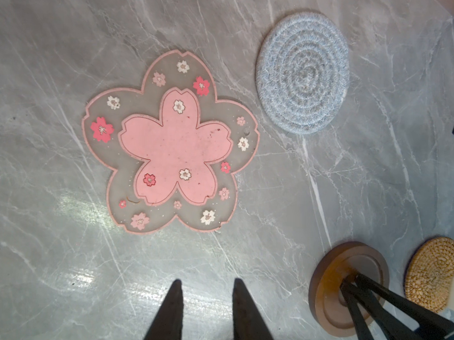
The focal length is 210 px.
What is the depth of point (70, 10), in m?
0.16
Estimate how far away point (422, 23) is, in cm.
24.4
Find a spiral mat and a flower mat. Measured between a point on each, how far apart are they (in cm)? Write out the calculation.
Spiral mat: pixel (302, 71), depth: about 20.8 cm
Flower mat: pixel (174, 140), depth: about 19.1 cm
Offset across the image: about 13.8 cm
Depth offset = 20.8 - 19.1 = 1.7 cm
Distance = sqrt(offset across the image^2 + depth offset^2) = sqrt(13.8^2 + 1.7^2) = 13.9 cm
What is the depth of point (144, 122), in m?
0.18
